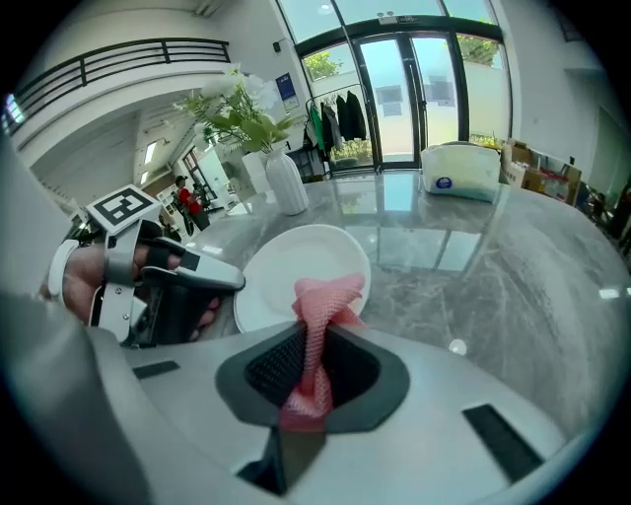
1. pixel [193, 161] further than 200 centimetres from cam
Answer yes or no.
Yes
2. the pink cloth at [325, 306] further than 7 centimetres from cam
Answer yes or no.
Yes
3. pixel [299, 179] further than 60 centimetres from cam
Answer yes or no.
No
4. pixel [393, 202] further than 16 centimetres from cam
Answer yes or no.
Yes
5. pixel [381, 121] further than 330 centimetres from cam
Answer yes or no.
No
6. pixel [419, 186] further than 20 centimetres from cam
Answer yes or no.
Yes
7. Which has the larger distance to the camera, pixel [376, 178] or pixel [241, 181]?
Pixel [241, 181]
